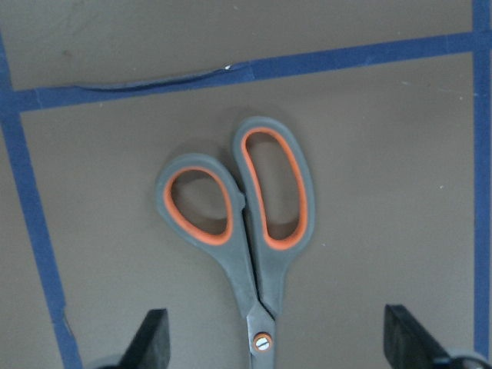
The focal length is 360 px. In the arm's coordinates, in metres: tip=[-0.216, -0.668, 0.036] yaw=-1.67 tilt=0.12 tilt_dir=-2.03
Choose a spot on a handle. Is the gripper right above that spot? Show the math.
Handle: pixel (275, 254)
Going straight down, the gripper lands at: (263, 285)
Error right in the picture ~ 0.006 m
Error up in the picture ~ 0.018 m
Picture right, in the arm's axes = (cos(yaw), sin(yaw)) = (cos(-1.67), sin(-1.67)) = (-0.099, -0.995)
Picture up, in the arm's axes = (-sin(yaw), cos(yaw)) = (0.995, -0.099)
Move = error right * picture right + error up * picture up = 0.006 * (-0.099, -0.995) + 0.018 * (0.995, -0.099) = (0.017, -0.008) m
Goal = tip + move = (-0.216, -0.668) + (0.017, -0.008) = (-0.199, -0.676) m
Distance to move = sqrt(0.017**2 + (-0.008)**2) = 0.019 m
Lined up (within 0.02 m)? 0.019 < 0.02, so yes
